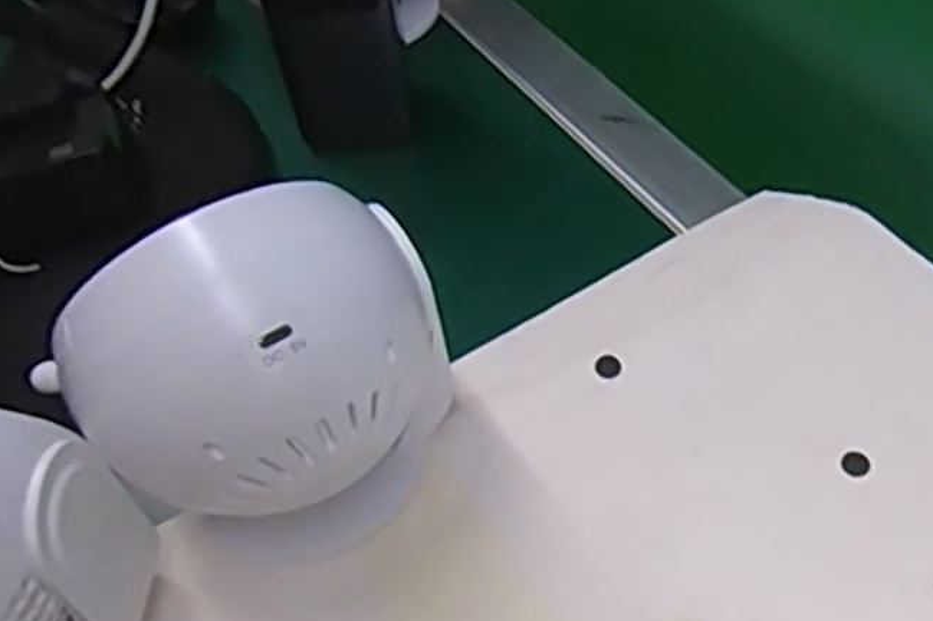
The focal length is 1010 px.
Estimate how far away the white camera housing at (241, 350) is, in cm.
31.9
